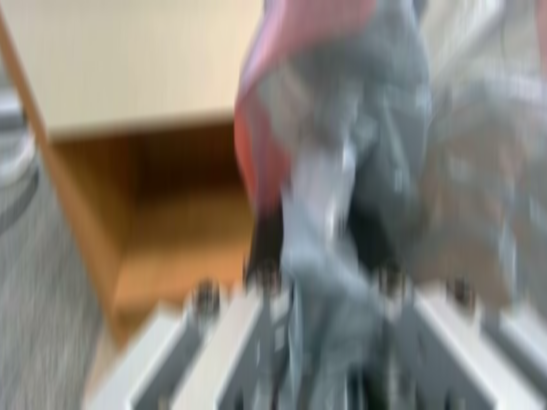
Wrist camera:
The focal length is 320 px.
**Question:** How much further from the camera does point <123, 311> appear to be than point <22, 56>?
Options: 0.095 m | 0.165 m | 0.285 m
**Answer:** 0.165 m

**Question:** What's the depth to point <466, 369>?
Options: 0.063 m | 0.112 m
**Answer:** 0.063 m

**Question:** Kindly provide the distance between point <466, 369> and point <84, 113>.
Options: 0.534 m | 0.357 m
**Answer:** 0.357 m

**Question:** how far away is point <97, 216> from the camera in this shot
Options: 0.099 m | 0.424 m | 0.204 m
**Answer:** 0.424 m

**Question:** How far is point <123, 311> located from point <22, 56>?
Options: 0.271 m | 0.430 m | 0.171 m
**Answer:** 0.271 m

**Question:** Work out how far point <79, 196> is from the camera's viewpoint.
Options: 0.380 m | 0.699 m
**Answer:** 0.380 m

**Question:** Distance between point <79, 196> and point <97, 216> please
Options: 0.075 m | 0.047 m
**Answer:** 0.047 m

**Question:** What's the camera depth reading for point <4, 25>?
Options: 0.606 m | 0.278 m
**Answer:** 0.278 m

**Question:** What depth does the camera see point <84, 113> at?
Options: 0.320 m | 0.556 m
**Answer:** 0.320 m

